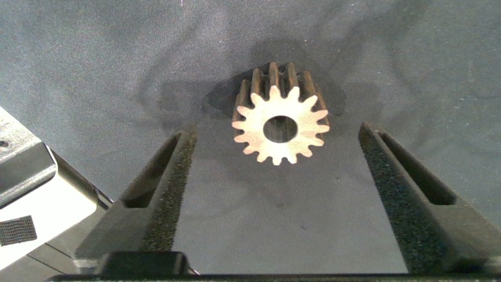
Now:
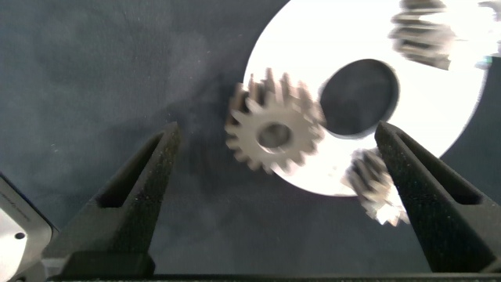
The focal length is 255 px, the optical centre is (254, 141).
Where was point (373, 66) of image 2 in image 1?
out of view
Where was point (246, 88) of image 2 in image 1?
moved
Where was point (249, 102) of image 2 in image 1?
moved
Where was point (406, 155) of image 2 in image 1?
on the gripper
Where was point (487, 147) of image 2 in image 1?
out of view
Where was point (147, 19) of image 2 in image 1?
out of view
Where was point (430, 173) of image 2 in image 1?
on the gripper
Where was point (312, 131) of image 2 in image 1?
moved
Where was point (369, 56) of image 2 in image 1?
out of view
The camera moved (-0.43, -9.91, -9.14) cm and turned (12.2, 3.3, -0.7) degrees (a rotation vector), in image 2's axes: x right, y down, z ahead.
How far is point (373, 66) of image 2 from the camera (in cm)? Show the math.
In image 1: out of view, so can't triangulate
Depth by eye ≈ 14.9 cm
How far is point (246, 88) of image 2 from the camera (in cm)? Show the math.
In image 1: it moved, so can't triangulate
Depth by eye ≈ 11.7 cm
